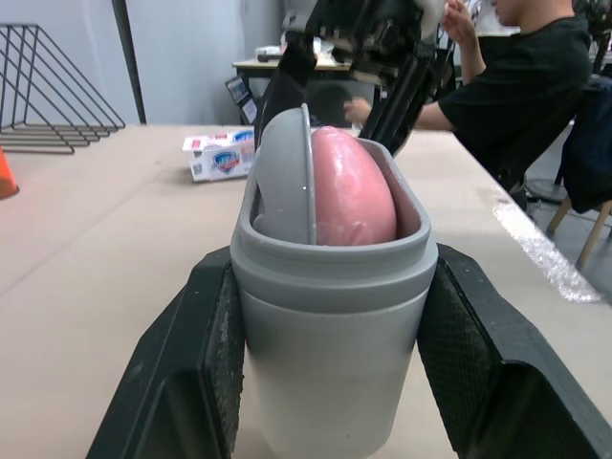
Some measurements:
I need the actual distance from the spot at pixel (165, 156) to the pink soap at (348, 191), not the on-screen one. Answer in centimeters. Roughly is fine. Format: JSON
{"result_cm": 50}

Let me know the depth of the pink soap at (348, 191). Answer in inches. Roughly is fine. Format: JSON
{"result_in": 3}

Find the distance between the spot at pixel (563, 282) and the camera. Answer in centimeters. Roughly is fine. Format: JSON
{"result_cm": 26}

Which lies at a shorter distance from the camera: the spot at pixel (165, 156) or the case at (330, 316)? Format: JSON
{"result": "case at (330, 316)"}

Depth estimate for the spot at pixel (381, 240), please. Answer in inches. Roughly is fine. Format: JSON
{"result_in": 3}

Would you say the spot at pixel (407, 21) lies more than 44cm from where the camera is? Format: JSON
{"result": false}

